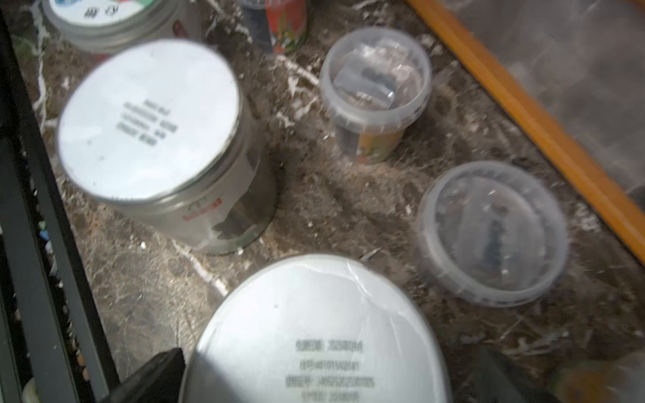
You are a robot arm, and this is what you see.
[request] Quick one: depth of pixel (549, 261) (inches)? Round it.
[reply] Around 6 inches.
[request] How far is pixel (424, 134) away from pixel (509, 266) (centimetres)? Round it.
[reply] Around 12 centimetres, point to point.
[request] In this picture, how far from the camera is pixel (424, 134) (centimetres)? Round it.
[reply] Somewhere near 24 centimetres.
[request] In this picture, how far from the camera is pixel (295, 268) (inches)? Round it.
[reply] Roughly 4 inches.
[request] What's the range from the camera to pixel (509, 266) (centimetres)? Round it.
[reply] Depth: 15 centimetres.
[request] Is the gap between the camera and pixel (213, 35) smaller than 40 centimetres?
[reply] Yes
